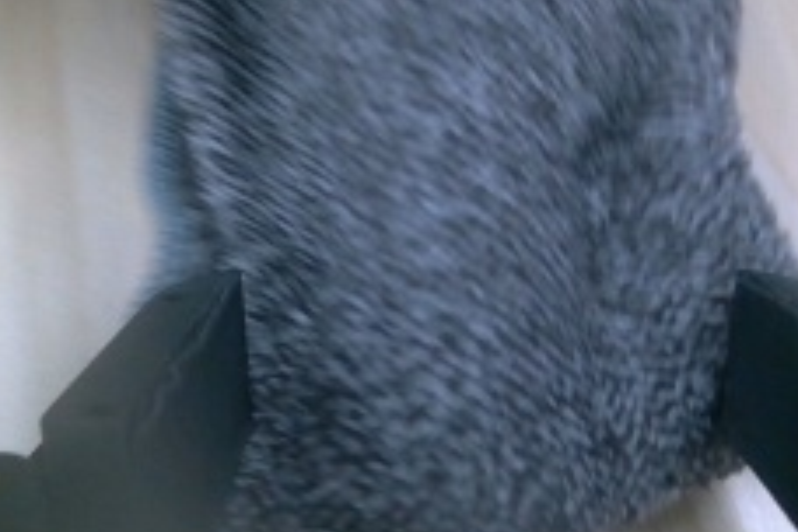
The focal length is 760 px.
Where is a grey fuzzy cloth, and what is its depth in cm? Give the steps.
Position in the image: (453, 162)
Opposite edges: (161, 255), (746, 168)
Span in pixels = √((746 − 161)² + (255 − 168)²) = 591 px
Real span ≈ 7.7 cm
Distance = focal length × real span / span in pixels = 760 × 7.7 / 591 = 9.9 cm
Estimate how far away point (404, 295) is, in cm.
9.2
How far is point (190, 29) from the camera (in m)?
0.098
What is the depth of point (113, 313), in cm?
13.2
